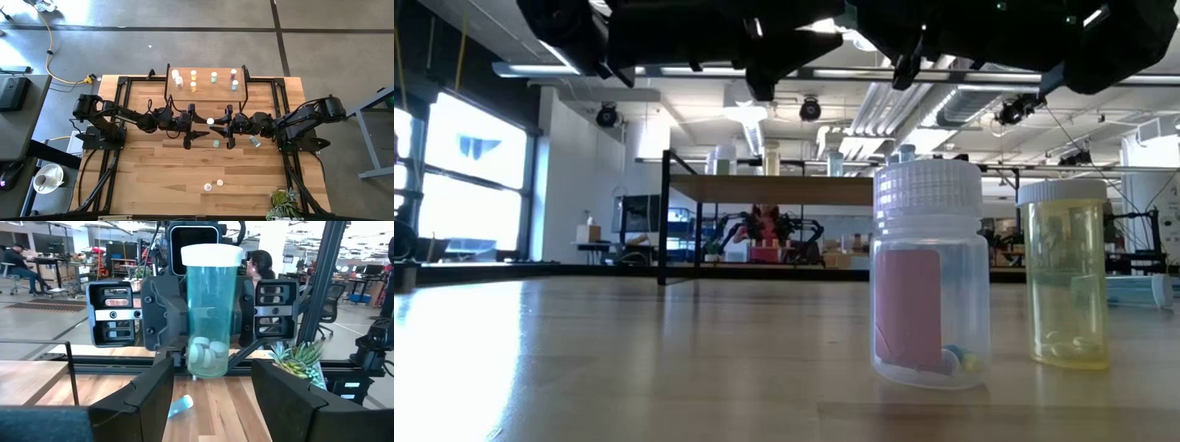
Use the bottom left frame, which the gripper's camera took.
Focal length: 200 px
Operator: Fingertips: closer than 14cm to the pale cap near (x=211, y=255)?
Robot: Yes.
